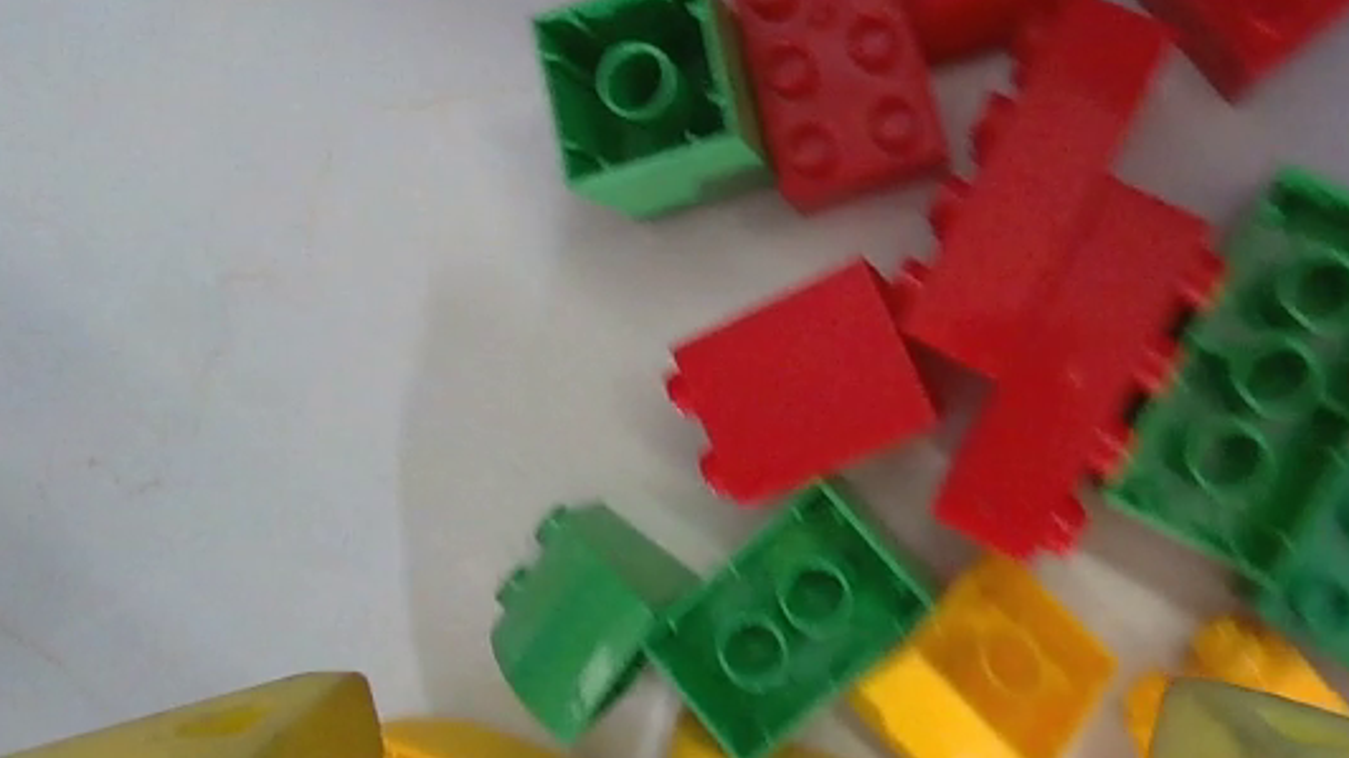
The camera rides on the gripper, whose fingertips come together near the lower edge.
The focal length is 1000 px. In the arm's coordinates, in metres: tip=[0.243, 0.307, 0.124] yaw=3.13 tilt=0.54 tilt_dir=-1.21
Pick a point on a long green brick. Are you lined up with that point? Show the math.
Long green brick: at (1279, 356)
Where the gripper would land: (869, 567)
Error right in the image ≈ 0.069 m
Error up in the image ≈ 0.038 m
Image right, in the arm's axes = (cos(yaw), sin(yaw)) = (cos(3.13), sin(3.13)) = (-1.000, 0.012)
Image up, in the arm's axes = (-sin(yaw), cos(yaw)) = (-0.012, -1.000)
Move = error right × image right + error up × image up = 0.069 × (-1.000, 0.012) + 0.038 × (-0.012, -1.000) = (-0.069, -0.037) m
New position = tip + move = (0.243, 0.307) + (-0.069, -0.037) = (0.174, 0.270) m
Length of the move = √((-0.069)² + (-0.037)²) = 0.078 m
Lined up (within 0.02 m)? 0.078 ≥ 0.02, so no
